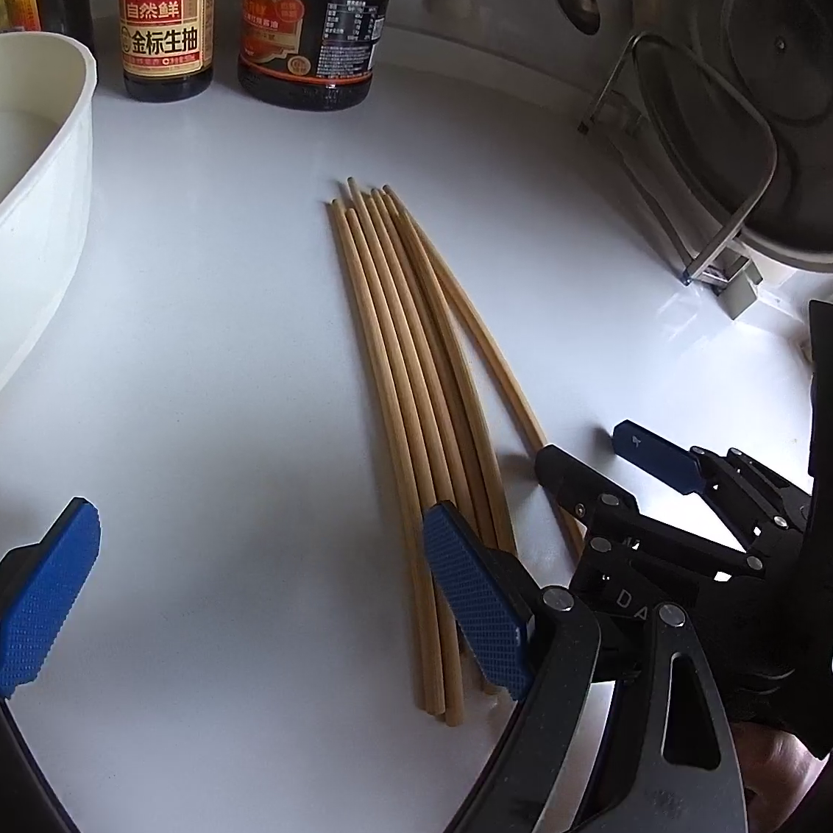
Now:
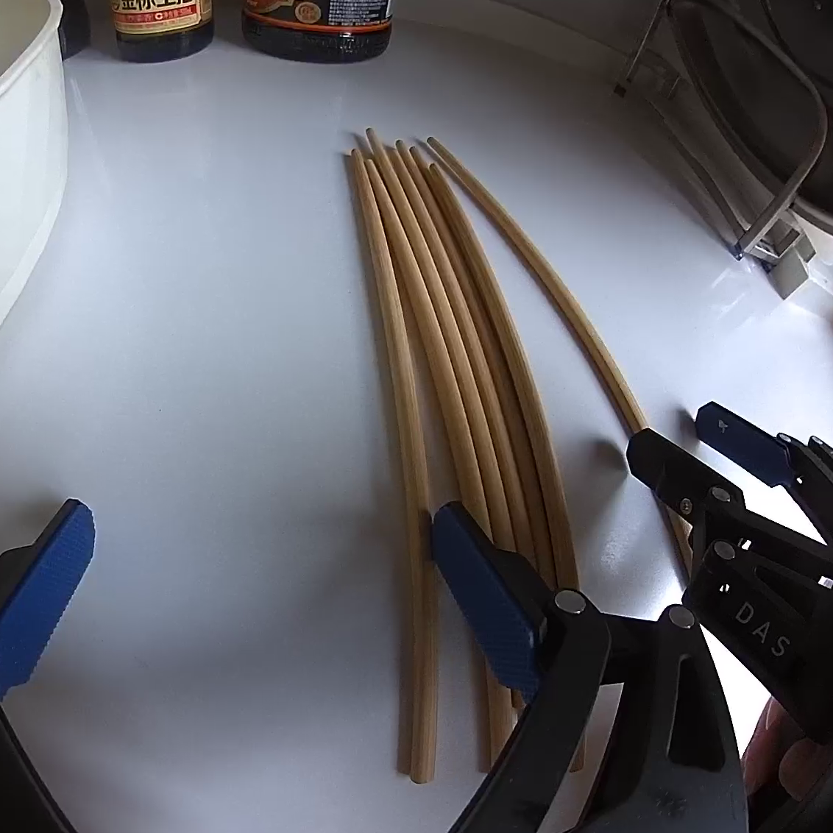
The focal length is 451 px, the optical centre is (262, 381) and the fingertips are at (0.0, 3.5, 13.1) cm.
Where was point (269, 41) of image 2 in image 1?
[262, 88]
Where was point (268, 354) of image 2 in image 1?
[265, 376]
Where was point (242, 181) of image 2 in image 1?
[239, 223]
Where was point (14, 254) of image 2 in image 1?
[55, 278]
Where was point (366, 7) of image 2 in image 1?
[351, 61]
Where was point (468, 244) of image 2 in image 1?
[429, 285]
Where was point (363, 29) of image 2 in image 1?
[347, 80]
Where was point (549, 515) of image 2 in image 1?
[494, 517]
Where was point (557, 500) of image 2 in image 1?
[500, 504]
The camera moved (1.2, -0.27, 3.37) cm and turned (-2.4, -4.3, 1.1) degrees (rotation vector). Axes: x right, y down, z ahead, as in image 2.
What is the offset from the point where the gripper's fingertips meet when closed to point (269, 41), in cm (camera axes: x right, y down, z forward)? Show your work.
Same point in image 1: (262, 88)
Lens distortion: too large to triangulate
Estimated depth ≈ 22.2 cm
Right of the camera ≈ 0.5 cm
Down from the camera ≈ -21.1 cm
From the fingertips = (right, down, depth) − fingertips = (0.5, -21.1, 22.2) − (0.0, 3.5, 13.1) = (0.5, -24.6, 9.1) cm
Between the fingers? no
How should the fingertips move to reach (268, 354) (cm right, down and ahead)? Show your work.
Same point in image 1: (265, 376)
Lens distortion: small
Corrected for the turn = (265, 376) rotated by (2.4, 4.3, -1.1) degrees = (299, 357)
Disparity in x = 299 − 268 = 31 px
Pixels from centre = 299 − 262 = 37 px
Depth = (focal length × move right − pixels from centre × move ahead) ÷ disparity = (451 × 1.2 − 37 × 3.37) ÷ 31 = (541.2 − 124.69) ÷ 31 = 416.51 ÷ 31 = 13.4 cm
Right of the camera = (x − centre x) × depth ÷ focal length = (268 − 262) × 13.4 ÷ 451 = 0.2 cm
Down from the camera = (y − centre y) × depth ÷ focal length = (354 − 381) × 13.4 ÷ 451 = -0.8 cm
From the fingertips = (right, down, depth) − fingertips = (0.2, -0.8, 13.4) − (0.0, 3.5, 13.1) = (0.2, -4.3, 0.3) cm
Between the fingers? no
